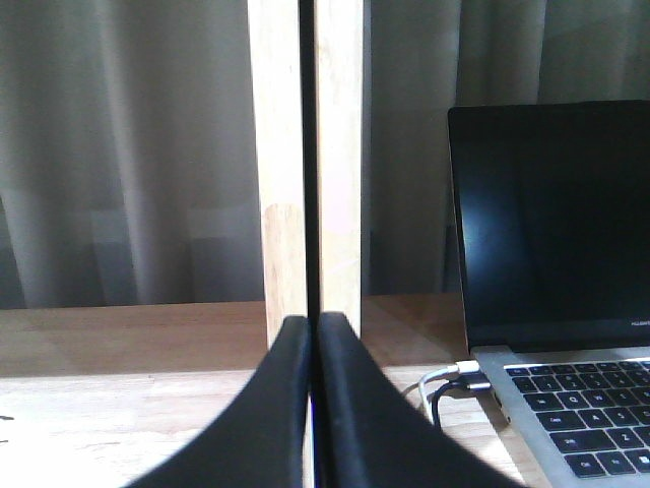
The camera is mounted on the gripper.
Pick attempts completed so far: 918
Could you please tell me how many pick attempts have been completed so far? 918 pick attempts
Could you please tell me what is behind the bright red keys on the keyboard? The keys on the keyboard are actually black, not bright red.
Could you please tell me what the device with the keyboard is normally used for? It is normally used for computing tasks such as typing, browsing and running programs.
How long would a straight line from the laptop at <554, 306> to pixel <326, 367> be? About 39.4 centimeters.
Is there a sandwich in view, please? No, there isn't.
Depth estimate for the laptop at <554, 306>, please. About 42.8 centimeters.
